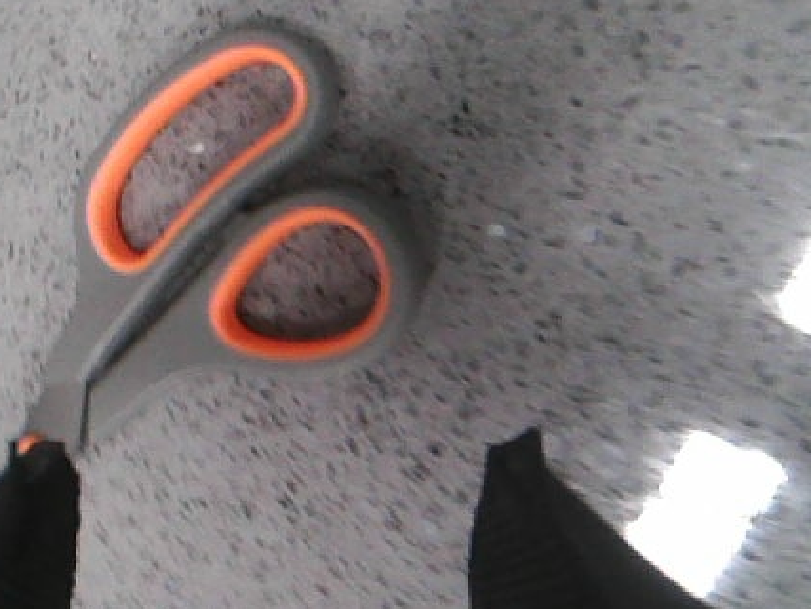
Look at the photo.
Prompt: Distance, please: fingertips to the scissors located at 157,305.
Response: About 9.8 cm

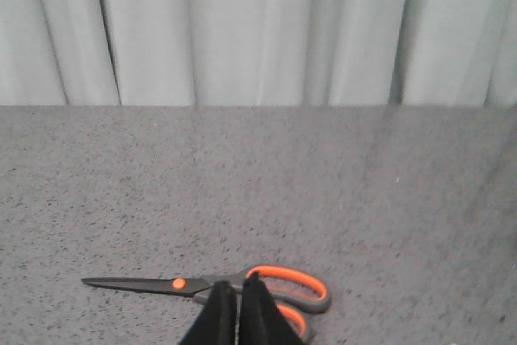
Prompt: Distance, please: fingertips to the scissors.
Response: About 22.8 cm

